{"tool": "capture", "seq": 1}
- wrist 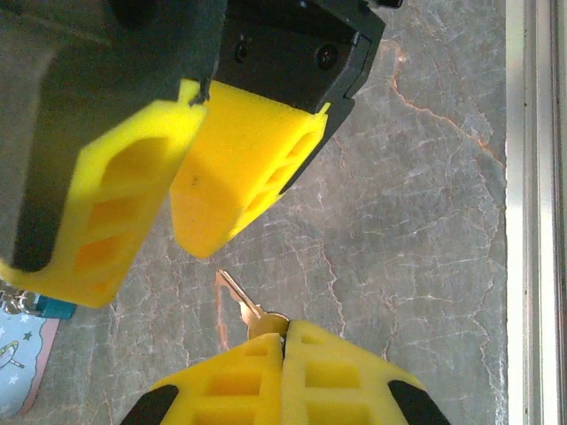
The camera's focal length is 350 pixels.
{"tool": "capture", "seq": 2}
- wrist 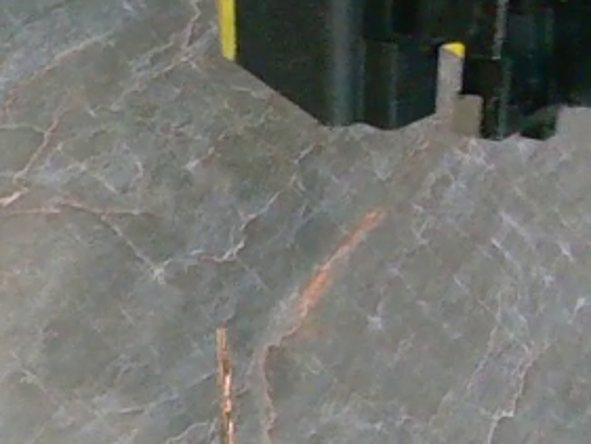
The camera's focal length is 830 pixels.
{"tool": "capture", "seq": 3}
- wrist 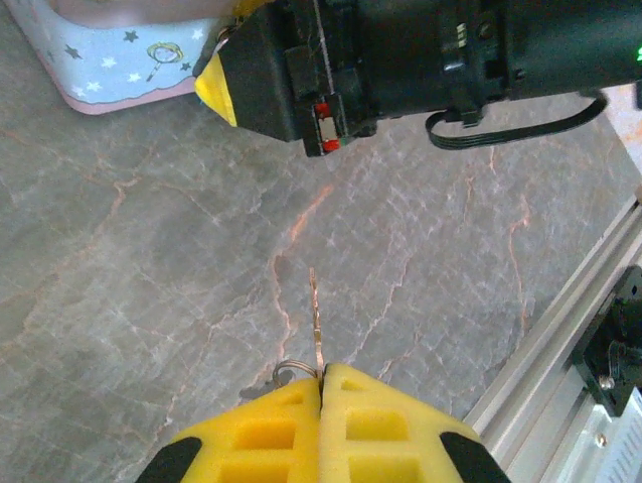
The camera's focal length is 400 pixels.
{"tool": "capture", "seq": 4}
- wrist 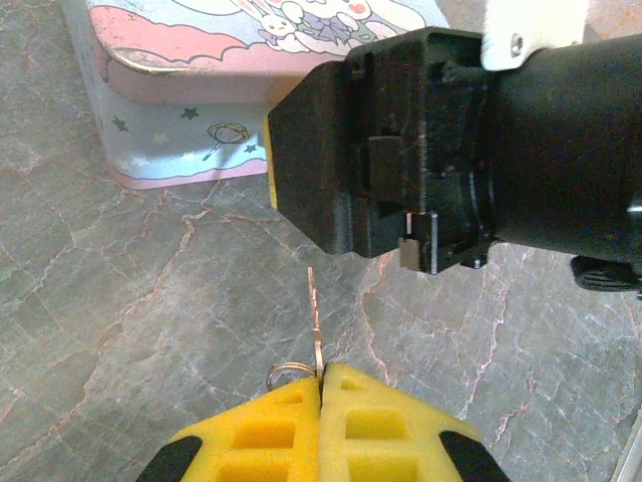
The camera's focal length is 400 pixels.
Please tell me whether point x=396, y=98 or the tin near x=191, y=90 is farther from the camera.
The tin near x=191, y=90, it's more distant.

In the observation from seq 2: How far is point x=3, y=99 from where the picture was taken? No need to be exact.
Approximately 245 mm.

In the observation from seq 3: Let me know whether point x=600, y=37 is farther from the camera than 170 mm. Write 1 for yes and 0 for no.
0

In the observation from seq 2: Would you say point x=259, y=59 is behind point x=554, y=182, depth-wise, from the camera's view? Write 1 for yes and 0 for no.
0

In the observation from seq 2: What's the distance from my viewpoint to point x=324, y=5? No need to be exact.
186 mm.

